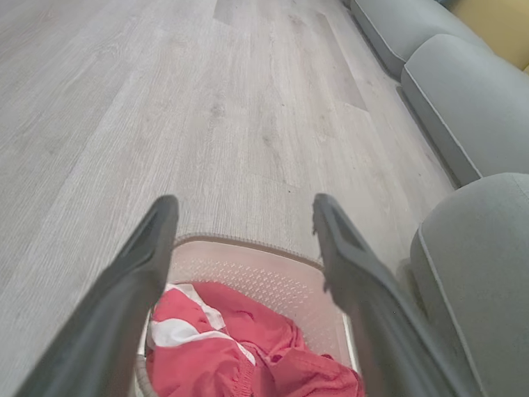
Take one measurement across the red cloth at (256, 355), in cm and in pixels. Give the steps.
Real size ≈ 24.1 cm
Edge pixels: (153, 345), (341, 364)
Size in pixels = √((341 − 153)² + (364 − 345)²) = 189 px
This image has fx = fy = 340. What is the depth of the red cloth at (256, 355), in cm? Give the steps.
Distance from the camera = focal length × real size / size in pixels = 340 × 24.1 / 189 = 43.4 cm
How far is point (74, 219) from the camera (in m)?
0.607
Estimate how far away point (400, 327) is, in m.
0.066
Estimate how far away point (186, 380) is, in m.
0.389
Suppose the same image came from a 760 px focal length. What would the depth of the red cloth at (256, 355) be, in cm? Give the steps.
Distance from the camera = focal length × real size / size in pixels = 760 × 24.1 / 189 = 96.9 cm
